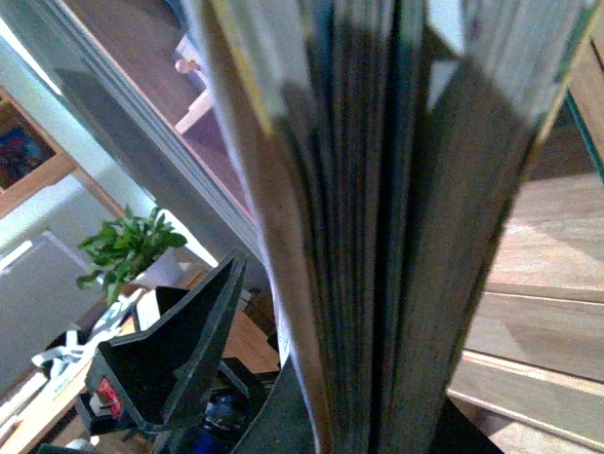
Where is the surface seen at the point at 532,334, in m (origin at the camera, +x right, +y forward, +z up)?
(0.278, 0.484, -0.129)

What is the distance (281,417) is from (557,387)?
0.62 m

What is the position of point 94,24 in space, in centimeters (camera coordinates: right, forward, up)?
(-34.7, 68.5, 33.9)

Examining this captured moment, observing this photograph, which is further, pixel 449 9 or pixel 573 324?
pixel 573 324

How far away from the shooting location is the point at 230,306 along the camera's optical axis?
0.696ft

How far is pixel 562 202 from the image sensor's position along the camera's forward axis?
1.549ft

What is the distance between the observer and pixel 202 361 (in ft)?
0.68

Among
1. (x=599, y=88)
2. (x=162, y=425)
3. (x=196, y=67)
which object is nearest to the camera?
(x=162, y=425)

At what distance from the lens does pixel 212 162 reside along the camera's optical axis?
787 mm

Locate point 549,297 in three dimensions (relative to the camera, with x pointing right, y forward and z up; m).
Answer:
(0.256, 0.415, -0.073)

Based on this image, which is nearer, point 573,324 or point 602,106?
point 602,106

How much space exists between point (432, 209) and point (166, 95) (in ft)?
2.52

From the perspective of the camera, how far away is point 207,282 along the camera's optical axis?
221 mm

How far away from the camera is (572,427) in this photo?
1.946 feet

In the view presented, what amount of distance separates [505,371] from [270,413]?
2.153 feet

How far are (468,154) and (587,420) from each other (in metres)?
0.68

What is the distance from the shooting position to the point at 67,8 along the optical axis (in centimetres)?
67.1

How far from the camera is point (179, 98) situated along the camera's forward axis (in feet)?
2.45

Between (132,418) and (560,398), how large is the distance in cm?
58.3

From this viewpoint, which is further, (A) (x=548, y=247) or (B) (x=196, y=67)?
(B) (x=196, y=67)

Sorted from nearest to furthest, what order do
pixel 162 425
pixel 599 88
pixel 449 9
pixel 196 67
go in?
pixel 449 9 < pixel 162 425 < pixel 599 88 < pixel 196 67

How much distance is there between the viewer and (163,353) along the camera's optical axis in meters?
0.22

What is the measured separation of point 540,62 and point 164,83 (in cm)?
77.5
